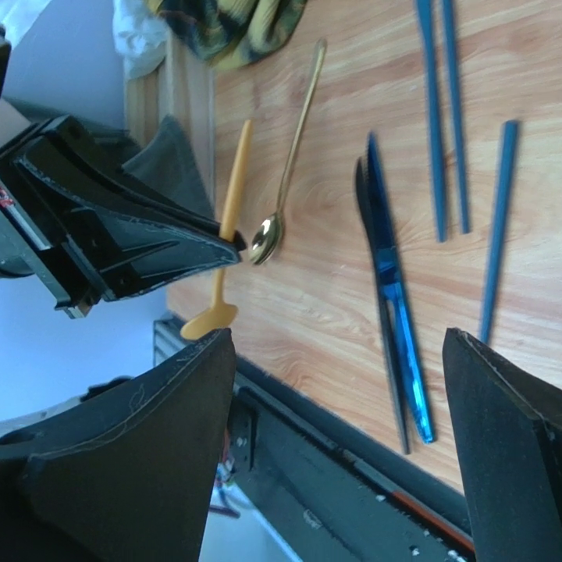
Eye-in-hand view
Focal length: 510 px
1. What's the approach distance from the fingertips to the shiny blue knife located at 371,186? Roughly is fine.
Roughly 201 millimetres
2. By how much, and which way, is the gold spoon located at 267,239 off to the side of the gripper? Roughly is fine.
Left by 68 millimetres
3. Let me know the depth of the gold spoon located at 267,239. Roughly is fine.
Roughly 483 millimetres
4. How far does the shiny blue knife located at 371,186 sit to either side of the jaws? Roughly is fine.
Right by 24 millimetres
